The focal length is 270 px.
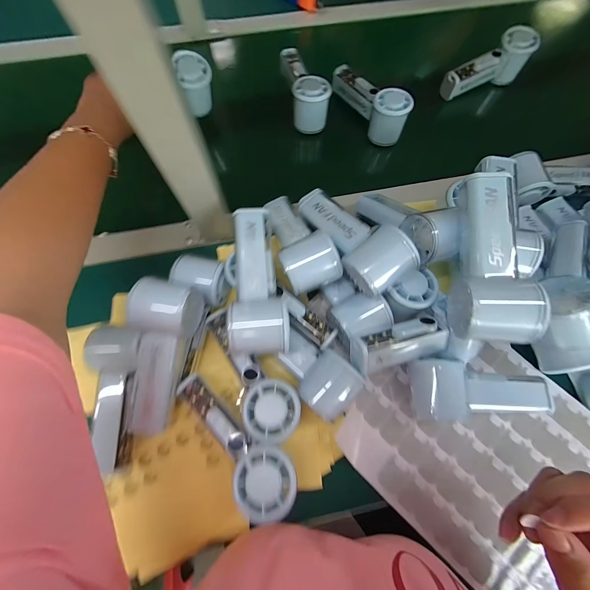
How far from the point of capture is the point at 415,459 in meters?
0.303

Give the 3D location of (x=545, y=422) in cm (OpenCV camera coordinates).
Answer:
(28.8, 14.6, 31.4)

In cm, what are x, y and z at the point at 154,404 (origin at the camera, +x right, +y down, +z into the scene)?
(-14.1, 11.0, 27.5)

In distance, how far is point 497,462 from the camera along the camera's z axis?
30.3 cm

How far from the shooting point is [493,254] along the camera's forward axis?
24.3 centimetres

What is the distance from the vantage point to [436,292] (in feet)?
0.981

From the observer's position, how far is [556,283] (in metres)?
0.278

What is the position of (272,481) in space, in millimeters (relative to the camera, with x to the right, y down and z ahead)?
(-20, 166, 243)

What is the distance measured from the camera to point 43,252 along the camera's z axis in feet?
0.658

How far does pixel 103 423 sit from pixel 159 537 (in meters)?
0.130

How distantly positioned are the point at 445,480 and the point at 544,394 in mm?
142

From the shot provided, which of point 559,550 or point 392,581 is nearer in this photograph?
point 559,550

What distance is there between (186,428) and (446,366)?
0.960ft

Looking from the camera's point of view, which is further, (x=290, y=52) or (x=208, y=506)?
(x=290, y=52)

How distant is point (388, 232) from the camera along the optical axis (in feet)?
0.884

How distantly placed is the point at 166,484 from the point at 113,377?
129 mm

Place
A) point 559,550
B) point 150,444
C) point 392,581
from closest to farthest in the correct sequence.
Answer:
1. point 559,550
2. point 392,581
3. point 150,444

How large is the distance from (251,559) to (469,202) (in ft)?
1.181

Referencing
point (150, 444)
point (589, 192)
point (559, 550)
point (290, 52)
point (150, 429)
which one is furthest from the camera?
point (290, 52)

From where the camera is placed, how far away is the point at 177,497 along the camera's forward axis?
0.288 metres

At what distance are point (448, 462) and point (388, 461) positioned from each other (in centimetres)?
6.6

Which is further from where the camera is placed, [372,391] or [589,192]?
[589,192]

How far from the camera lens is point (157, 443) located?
0.300 meters
